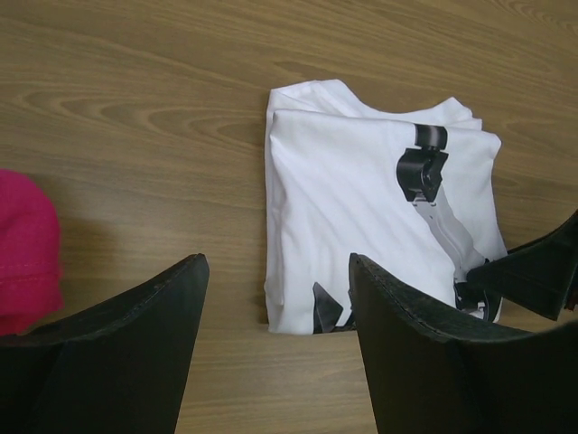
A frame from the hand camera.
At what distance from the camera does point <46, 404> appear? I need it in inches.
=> 2.2 in.
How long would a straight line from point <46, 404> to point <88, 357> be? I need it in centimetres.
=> 0.9 cm.
